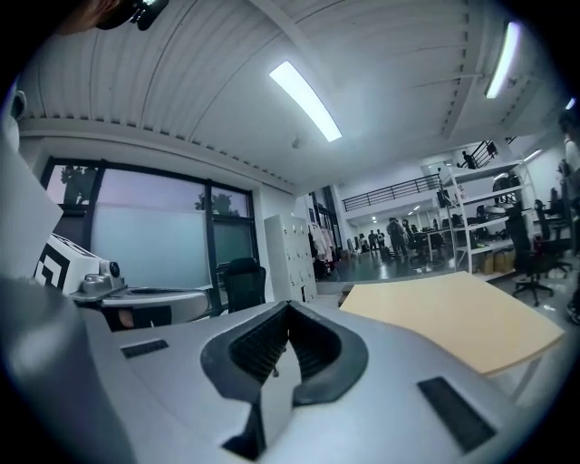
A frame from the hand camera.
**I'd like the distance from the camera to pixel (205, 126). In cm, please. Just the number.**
129.4

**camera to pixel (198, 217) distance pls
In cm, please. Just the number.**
186.0

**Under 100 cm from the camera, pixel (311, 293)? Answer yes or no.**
No

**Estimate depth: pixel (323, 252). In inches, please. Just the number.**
137.0

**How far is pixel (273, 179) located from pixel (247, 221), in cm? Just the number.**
106.6

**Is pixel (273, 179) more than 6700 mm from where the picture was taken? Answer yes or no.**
No

